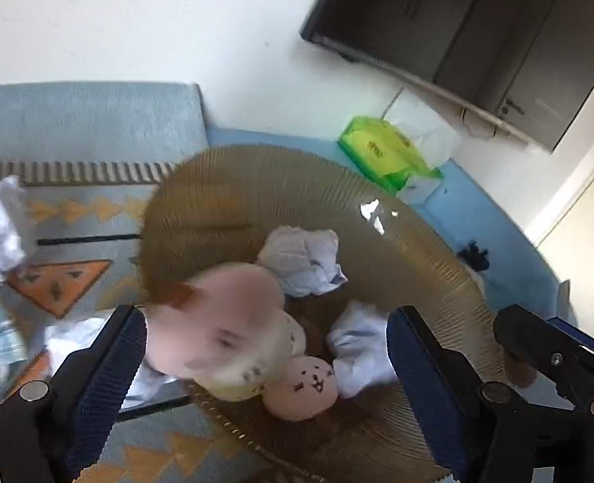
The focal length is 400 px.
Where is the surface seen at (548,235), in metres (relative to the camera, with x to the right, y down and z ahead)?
(1.539, 0.001, 2.109)

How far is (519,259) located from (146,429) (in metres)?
0.499

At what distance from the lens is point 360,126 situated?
0.542 m

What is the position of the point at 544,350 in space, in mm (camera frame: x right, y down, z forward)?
(111, 51, 151)

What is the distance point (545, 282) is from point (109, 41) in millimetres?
558

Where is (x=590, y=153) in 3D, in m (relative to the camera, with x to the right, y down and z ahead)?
(1.507, -0.397, 1.604)

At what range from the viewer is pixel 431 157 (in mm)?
542

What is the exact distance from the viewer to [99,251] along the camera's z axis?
0.252 meters

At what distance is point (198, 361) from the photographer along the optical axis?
5.72 inches

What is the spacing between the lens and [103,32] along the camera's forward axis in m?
0.277

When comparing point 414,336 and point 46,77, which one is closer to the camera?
point 414,336

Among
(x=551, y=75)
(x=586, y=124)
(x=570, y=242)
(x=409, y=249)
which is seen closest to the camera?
(x=409, y=249)

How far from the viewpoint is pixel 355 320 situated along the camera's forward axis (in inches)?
9.86

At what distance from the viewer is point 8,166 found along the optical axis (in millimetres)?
251

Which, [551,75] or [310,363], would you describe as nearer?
[310,363]

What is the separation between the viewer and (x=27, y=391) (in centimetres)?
6.5

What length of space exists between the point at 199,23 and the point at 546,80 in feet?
1.877

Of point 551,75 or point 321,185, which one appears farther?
point 551,75

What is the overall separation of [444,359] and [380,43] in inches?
11.98

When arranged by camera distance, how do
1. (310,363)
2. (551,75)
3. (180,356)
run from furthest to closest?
(551,75), (310,363), (180,356)

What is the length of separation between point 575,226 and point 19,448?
257.0 cm

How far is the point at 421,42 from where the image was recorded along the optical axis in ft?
1.106

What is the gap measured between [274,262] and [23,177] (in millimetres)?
206
